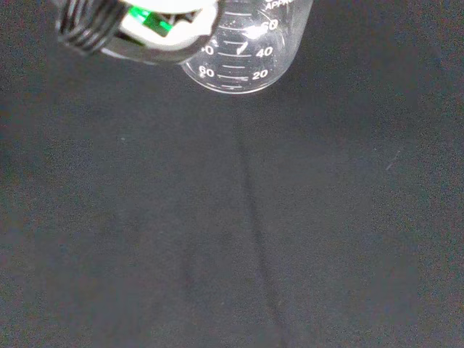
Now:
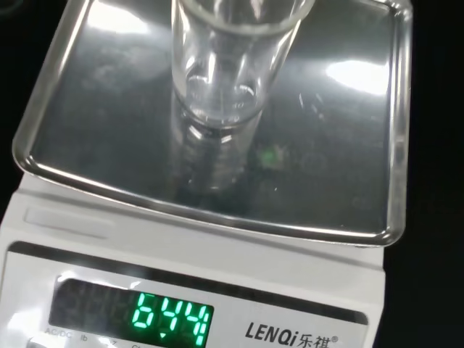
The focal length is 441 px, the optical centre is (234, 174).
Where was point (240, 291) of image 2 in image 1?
out of view
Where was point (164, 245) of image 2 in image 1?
out of view
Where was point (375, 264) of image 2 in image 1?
out of view
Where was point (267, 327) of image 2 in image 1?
out of view
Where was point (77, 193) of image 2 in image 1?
out of view
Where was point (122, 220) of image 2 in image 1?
out of view
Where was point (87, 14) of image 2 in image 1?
out of view
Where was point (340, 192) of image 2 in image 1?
out of view
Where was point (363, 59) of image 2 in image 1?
out of view
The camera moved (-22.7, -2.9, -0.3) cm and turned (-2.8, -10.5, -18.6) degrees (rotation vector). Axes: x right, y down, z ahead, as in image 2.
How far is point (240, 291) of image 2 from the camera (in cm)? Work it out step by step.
In image 1: out of view, so can't triangulate
Estimated depth: about 22.1 cm
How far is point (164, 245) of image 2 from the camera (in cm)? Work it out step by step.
In image 1: out of view, so can't triangulate
Estimated depth: about 21.9 cm
